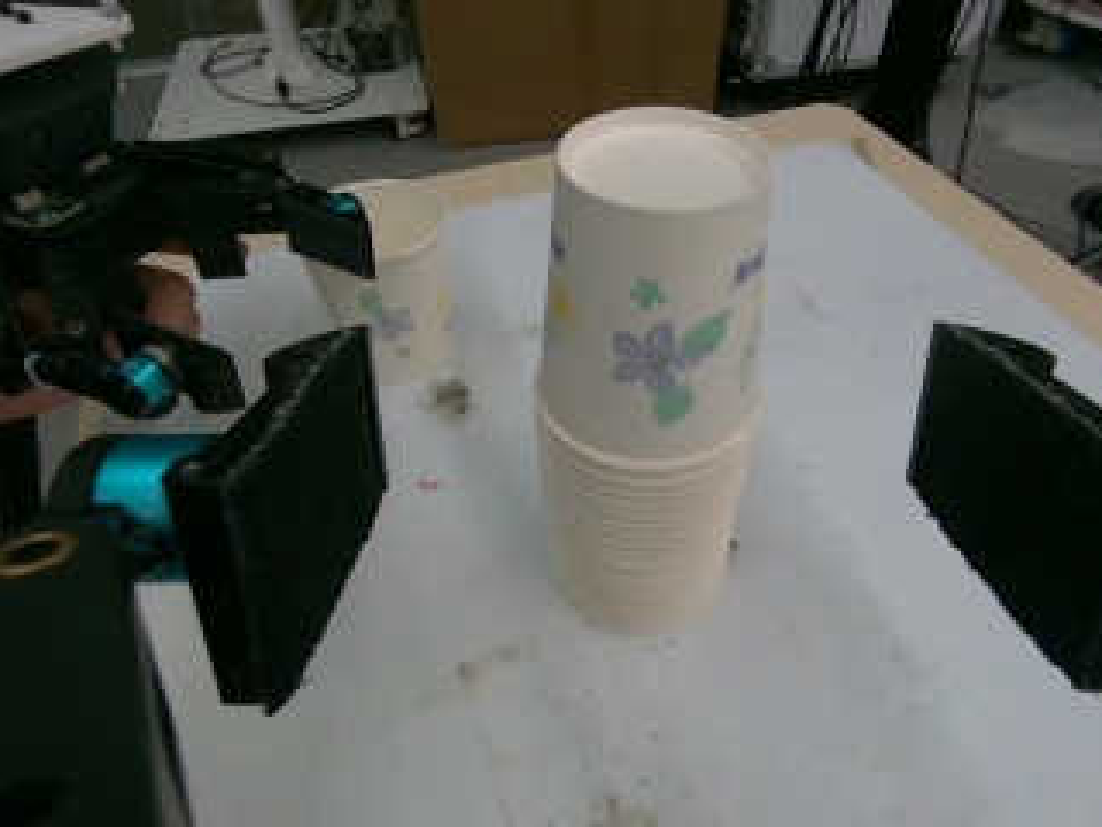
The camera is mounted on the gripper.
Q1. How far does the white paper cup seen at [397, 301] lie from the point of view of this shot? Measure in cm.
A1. ~34.6cm

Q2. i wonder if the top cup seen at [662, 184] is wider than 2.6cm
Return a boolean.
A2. True

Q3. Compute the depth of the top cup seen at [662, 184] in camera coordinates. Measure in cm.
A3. ~18.4cm

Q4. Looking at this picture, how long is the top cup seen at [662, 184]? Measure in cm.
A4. ~9.6cm

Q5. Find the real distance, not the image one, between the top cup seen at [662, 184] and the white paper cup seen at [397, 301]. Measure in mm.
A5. ~194mm

